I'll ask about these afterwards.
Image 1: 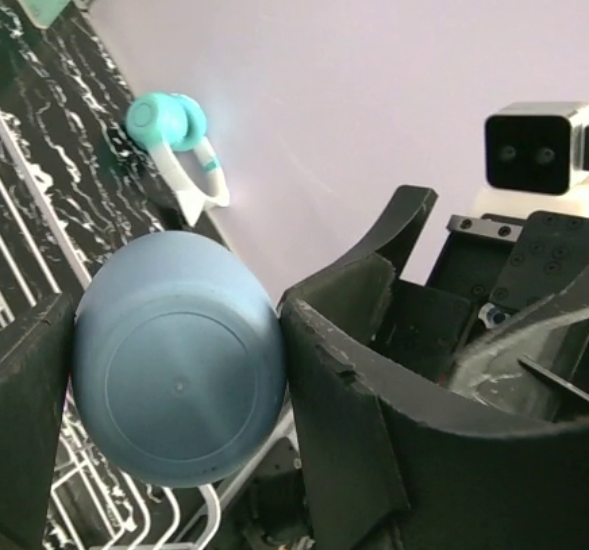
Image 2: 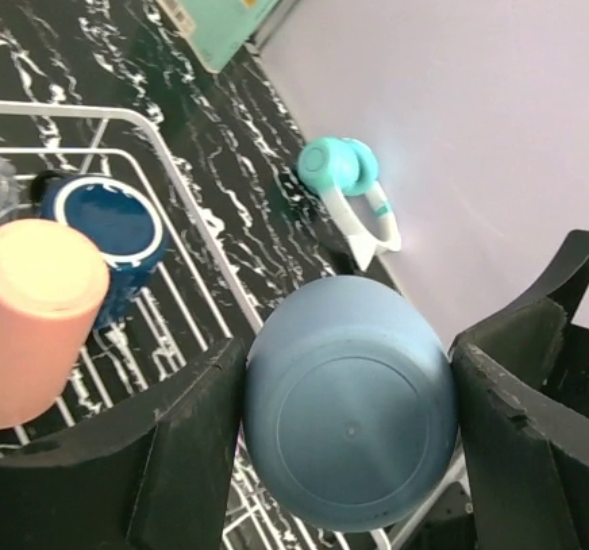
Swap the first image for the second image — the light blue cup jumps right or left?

Right.

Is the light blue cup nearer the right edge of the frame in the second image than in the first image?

Yes.

